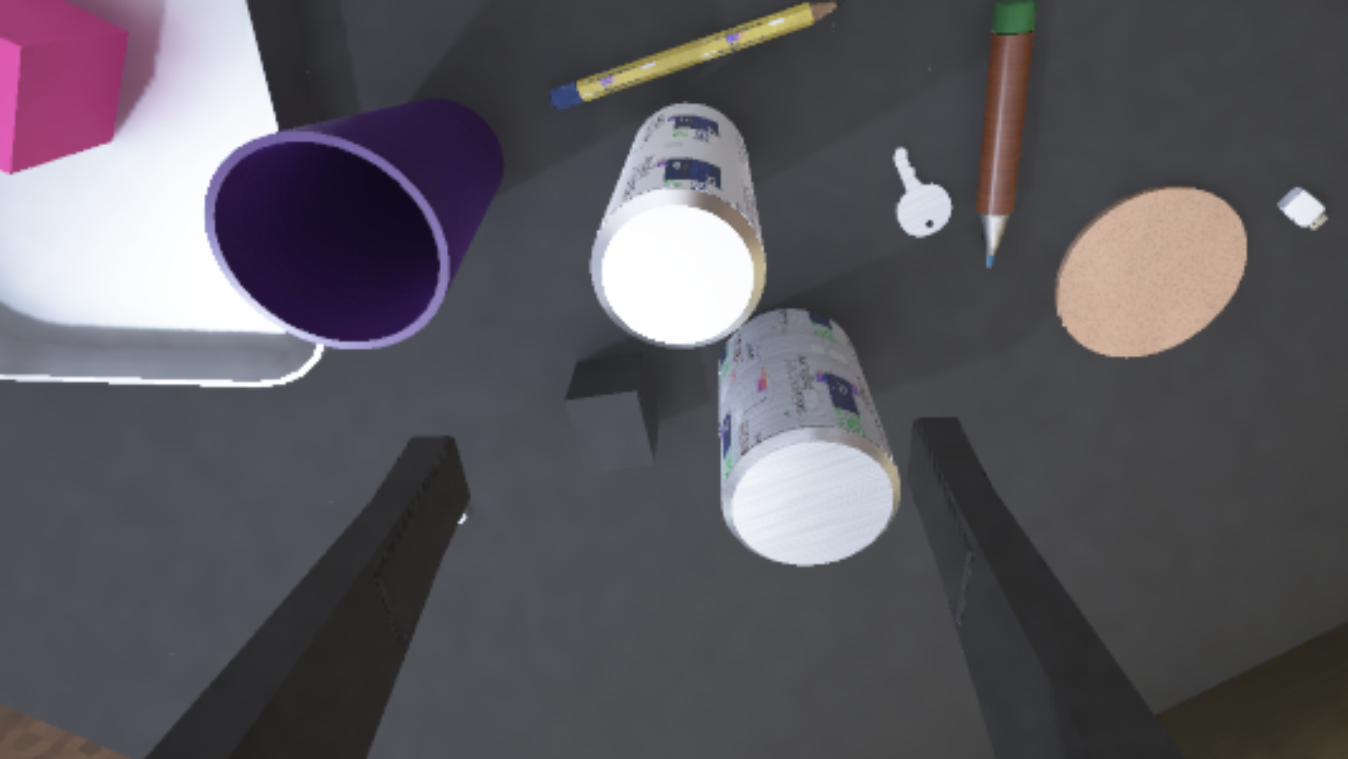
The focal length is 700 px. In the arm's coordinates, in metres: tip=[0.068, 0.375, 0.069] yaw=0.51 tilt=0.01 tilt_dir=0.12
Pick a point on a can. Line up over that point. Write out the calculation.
Can: pixel (681, 234)
Going straight down, the gripper lands at: (695, 275)
Offset right in the image ≈ -0.003 m
Offset up in the image ≈ 0.013 m
Image right, in the arm's axes = (cos(yaw), sin(yaw)) = (cos(0.51), sin(0.51)) = (0.873, 0.488)
Image up, in the arm's axes = (-sin(yaw), cos(yaw)) = (-0.488, 0.873)
Move = offset right × image right + offset up × image up = -0.003 × (0.873, 0.488) + 0.013 × (-0.488, 0.873) = (-0.009, 0.010) m
Goal = tip + move = (0.068, 0.375) + (-0.009, 0.010) = (0.059, 0.385) m
Length of the move = √((-0.009)² + 0.010²) = 0.013 m
Lined up before the move (within 0.02 m)? 0.013 < 0.02, so yes
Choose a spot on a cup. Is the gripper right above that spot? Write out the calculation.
Cup: pixel (352, 218)
Going straight down, the gripper lands at: (695, 275)
Offset right in the image ≈ -0.141 m
Offset up in the image ≈ -0.007 m (measured parallel to the ground, though from here the point appears above the landing spot)
Image right, in the arm's axes = (cos(yaw), sin(yaw)) = (cos(0.51), sin(0.51)) = (0.873, 0.488)
Image up, in the arm's axes = (-sin(yaw), cos(yaw)) = (-0.488, 0.873)
Move = offset right × image right + offset up × image up = -0.141 × (0.873, 0.488) + (-0.007) × (-0.488, 0.873) = (-0.120, -0.075) m
Goal = tip + move = (0.068, 0.375) + (-0.120, -0.075) = (-0.052, 0.300) m
Length of the move = √((-0.120)² + (-0.075)²) = 0.142 m
Lined up (within 0.02 m)? 0.142 ≥ 0.02, so no
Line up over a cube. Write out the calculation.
Cube: pixel (16, 69)
Going straight down, the gripper lands at: (695, 275)
Offset right in the image ≈ -0.239 m
Offset up in the image ≈ 0.056 m
Image right, in the arm's axes = (cos(yaw), sin(yaw)) = (cos(0.51), sin(0.51)) = (0.873, 0.488)
Image up, in the arm's axes = (-sin(yaw), cos(yaw)) = (-0.488, 0.873)
Move = offset right × image right + offset up × image up = -0.239 × (0.873, 0.488) + 0.056 × (-0.488, 0.873) = (-0.236, -0.068) m
Goal = tip + move = (0.068, 0.375) + (-0.236, -0.068) = (-0.168, 0.307) m
Length of the move = √((-0.236)² + (-0.068)²) = 0.246 m
Lined up before the move (within 0.02 m)? 0.246 ≥ 0.02, so no
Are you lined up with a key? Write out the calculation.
Key: pixel (919, 201)
Going straight down, the gripper lands at: (695, 275)
Offset right in the image ≈ 0.105 m
Offset up in the image ≈ -0.024 m (measured parallel to the ground, though from here the point appears above the landing spot)
Image right, in the arm's axes = (cos(yaw), sin(yaw)) = (cos(0.51), sin(0.51)) = (0.873, 0.488)
Image up, in the arm's axes = (-sin(yaw), cos(yaw)) = (-0.488, 0.873)
Move = offset right × image right + offset up × image up = 0.105 × (0.873, 0.488) + (-0.024) × (-0.488, 0.873) = (0.103, 0.030) m
Goal = tip + move = (0.068, 0.375) + (0.103, 0.030) = (0.171, 0.405) m
Length of the move = √(0.103² + 0.030²) = 0.107 m
Lined up (within 0.02 m)? 0.107 ≥ 0.02, so no
